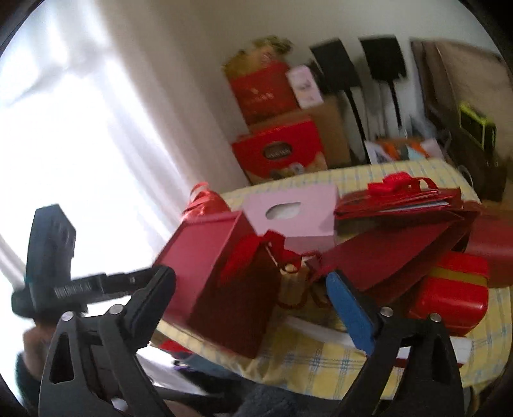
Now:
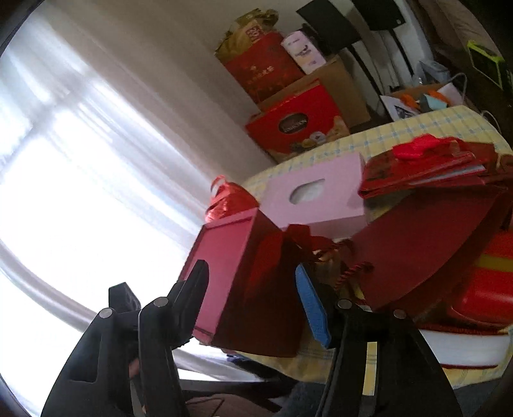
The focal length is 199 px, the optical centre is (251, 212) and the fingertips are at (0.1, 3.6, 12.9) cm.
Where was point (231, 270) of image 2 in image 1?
[209, 264]
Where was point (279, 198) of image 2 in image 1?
[255, 213]
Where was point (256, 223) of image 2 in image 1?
[238, 223]
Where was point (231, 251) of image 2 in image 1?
[210, 248]
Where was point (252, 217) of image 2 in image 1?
[236, 217]
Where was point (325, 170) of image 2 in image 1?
[302, 195]
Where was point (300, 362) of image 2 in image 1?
[260, 364]
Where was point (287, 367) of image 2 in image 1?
[246, 369]
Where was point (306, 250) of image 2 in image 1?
[276, 259]
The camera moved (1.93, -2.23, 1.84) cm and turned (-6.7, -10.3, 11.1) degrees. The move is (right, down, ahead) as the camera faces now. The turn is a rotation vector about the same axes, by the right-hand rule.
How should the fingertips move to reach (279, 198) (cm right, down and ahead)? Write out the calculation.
In image 1: (255, 213)
Lens distortion: small
Without the rotation = (255, 213) rotated by (6.7, 10.3, -11.1) degrees = (289, 185)
Disparity in y = 185 - 198 = -13 px
Pixels from centre = 185 - 212 = -27 px
Depth = (focal length * move down - pixels from centre * move ahead) / disparity = (199 * (-2.23) - (-27) * 1.84) / (-13) = (-443.77 - (-49.68)) / (-13) = -394.09 / (-13) = 30.3 cm
Right of the camera = (x - centre x) * depth / focal length = (279 - 251) * 30.3 / 199 = 4.3 cm
Down from the camera = (y - centre y) * depth / focal length = (198 - 212) * 30.3 / 199 = -2.1 cm
Offset = (right, down, depth) - fingertips = (4.3, -2.1, 30.3) - (0.1, 3.6, 12.9) = (4.2, -5.7, 17.4) cm
Between the fingers? no
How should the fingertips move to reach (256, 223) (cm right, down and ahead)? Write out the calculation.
In image 1: (238, 223)
Lens distortion: small
Without the rotation = (238, 223) rotated by (6.7, 10.3, -11.1) degrees = (274, 199)
Disparity in y = 199 - 223 = -24 px
Pixels from centre = 199 - 212 = -13 px
Depth = (focal length * move down - pixels from centre * move ahead) / disparity = (199 * (-2.23) - (-13) * 1.84) / (-24) = (-443.77 - (-23.92)) / (-24) = -419.85 / (-24) = 17.5 cm
Right of the camera = (x - centre x) * depth / focal length = (256 - 251) * 17.5 / 199 = 0.4 cm
Down from the camera = (y - centre y) * depth / focal length = (223 - 212) * 17.5 / 199 = 1.0 cm
Offset = (right, down, depth) - fingertips = (0.4, 1.0, 17.5) - (0.1, 3.6, 12.9) = (0.3, -2.6, 4.6) cm
Between the fingers? no
